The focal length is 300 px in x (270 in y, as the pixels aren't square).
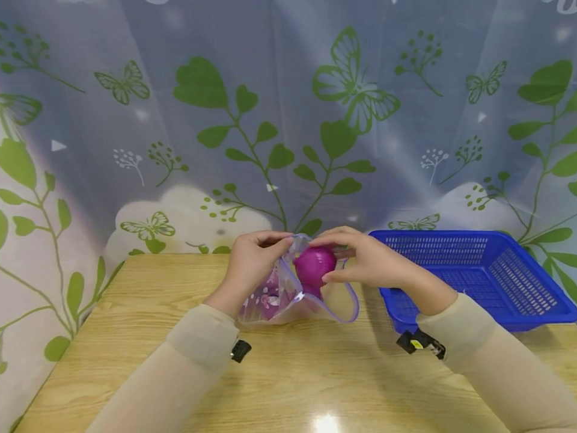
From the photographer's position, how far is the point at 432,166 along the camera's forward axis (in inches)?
23.18

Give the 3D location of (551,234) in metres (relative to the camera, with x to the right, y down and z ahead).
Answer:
(0.583, 0.044, 0.618)

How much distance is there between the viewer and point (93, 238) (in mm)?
671

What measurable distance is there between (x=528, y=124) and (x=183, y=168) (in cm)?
67.7

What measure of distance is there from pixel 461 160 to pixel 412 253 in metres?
0.28

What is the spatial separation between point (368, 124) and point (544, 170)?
378 mm

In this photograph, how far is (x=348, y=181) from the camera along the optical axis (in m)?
0.58

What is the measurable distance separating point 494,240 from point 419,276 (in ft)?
1.45

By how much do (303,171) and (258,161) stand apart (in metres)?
0.09

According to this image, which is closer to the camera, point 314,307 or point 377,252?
point 377,252

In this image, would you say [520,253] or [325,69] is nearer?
[325,69]

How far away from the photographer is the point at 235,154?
57.3cm

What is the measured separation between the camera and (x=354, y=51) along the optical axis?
17.49 inches

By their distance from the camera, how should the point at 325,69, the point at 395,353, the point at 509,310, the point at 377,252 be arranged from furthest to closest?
the point at 509,310, the point at 395,353, the point at 325,69, the point at 377,252

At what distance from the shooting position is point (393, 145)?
55.2 cm

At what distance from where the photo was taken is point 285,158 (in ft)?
1.89

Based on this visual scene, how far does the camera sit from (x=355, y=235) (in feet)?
1.36

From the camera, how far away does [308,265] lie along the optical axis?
0.45 metres

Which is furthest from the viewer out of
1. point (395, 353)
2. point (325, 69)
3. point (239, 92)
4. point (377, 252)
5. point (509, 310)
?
point (509, 310)

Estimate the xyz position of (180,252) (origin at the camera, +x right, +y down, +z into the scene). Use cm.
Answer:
(-26.6, 9.8, 78.3)

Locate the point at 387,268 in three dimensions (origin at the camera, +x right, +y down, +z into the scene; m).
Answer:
(0.129, 0.076, 0.384)

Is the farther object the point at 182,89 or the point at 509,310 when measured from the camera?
the point at 509,310

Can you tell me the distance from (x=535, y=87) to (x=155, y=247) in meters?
0.88
